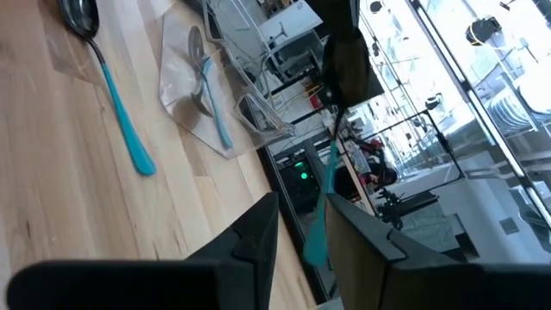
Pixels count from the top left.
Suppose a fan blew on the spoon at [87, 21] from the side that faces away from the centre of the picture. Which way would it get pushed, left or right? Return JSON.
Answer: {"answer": "right"}
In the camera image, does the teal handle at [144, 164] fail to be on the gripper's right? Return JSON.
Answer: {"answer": "yes"}
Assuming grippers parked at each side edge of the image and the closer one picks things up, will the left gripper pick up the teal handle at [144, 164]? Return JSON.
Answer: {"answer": "yes"}
